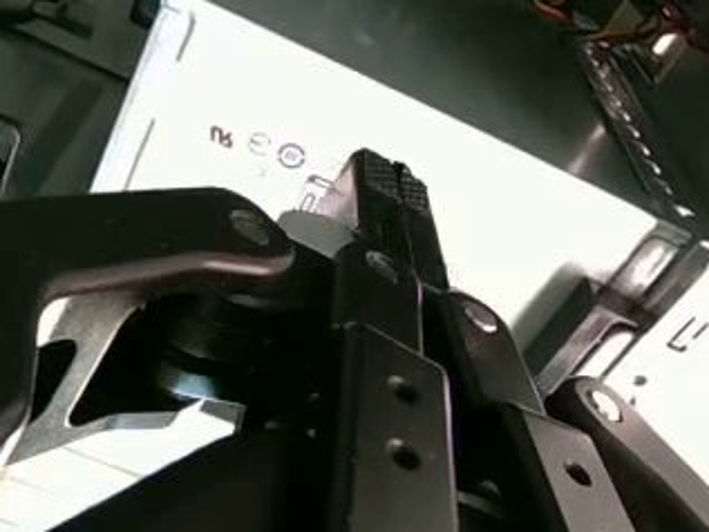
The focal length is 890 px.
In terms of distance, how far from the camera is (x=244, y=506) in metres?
0.079

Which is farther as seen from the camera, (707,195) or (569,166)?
(707,195)

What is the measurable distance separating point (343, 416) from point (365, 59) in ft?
0.458

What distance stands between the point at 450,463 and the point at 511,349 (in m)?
0.039

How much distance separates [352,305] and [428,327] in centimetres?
1.7

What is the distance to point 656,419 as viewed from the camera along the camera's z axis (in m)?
0.468

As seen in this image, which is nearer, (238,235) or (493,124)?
(238,235)

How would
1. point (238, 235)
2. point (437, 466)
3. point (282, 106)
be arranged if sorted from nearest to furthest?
1. point (437, 466)
2. point (238, 235)
3. point (282, 106)

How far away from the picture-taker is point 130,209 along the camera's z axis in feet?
0.342

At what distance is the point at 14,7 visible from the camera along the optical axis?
0.341 metres

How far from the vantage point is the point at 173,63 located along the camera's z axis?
0.652ft

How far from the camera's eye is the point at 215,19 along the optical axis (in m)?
0.193

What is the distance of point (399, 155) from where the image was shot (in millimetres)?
211

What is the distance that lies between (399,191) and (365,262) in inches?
1.46

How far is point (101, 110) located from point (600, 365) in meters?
0.207

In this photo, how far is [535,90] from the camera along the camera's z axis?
0.256 m

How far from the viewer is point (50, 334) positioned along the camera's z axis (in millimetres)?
89

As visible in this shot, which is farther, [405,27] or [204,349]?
[405,27]

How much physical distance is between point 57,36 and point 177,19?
17.7 cm

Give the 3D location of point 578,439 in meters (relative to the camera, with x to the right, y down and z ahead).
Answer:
(0.025, 0.020, 0.101)

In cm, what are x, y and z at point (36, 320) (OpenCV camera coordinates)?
(-2.9, 0.5, 8.1)

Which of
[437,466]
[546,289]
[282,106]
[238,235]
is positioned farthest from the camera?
[546,289]

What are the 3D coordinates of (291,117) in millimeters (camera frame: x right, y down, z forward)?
(-15, -35, 206)
